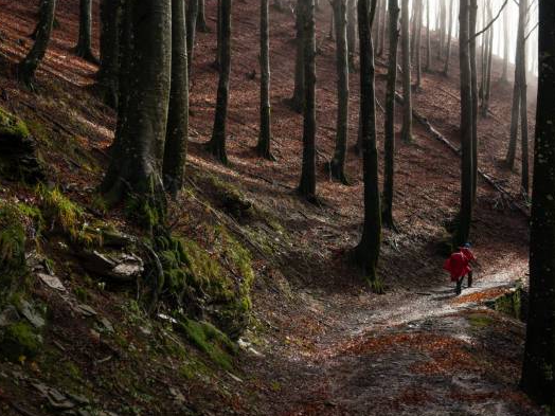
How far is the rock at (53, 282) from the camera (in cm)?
503.1
